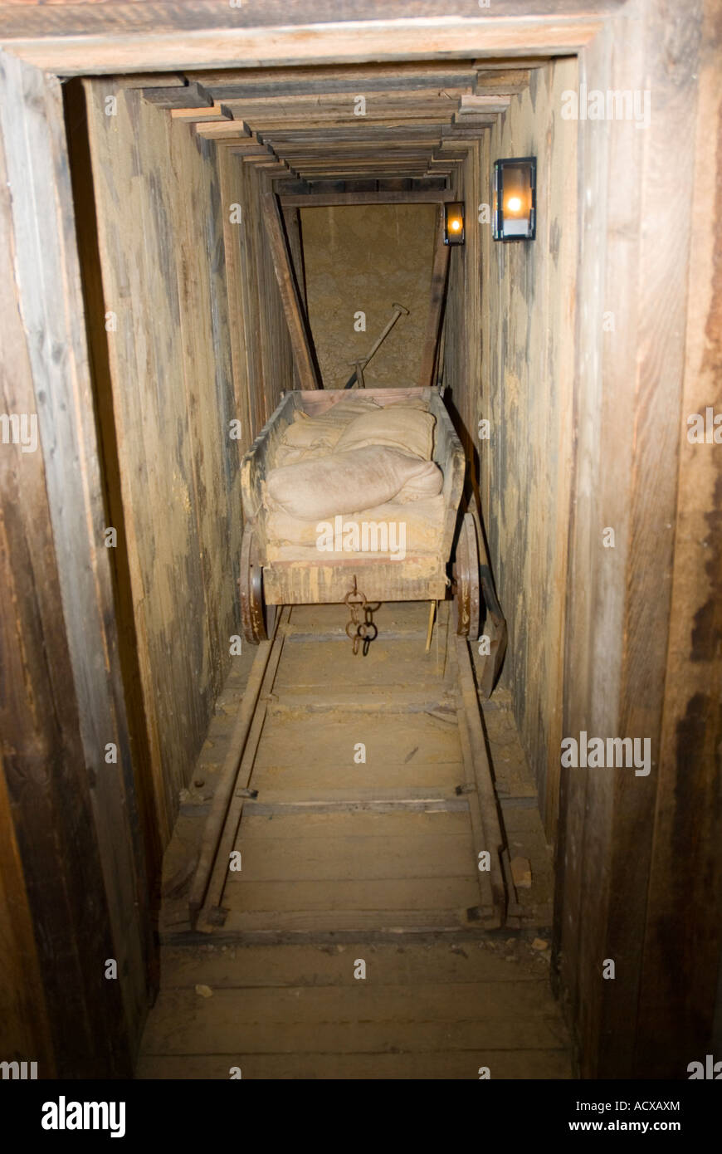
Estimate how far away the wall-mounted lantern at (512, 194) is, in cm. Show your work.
Edge pixels: (514, 158), (514, 241)
Actual span ≈ 39.2 cm
Span in the image = 241 - 158 = 83 px
Focal length ≈ 870 px
Depth = focal length * actual span / span in the image = 870 * 39.2 / 83 = 410.9 cm
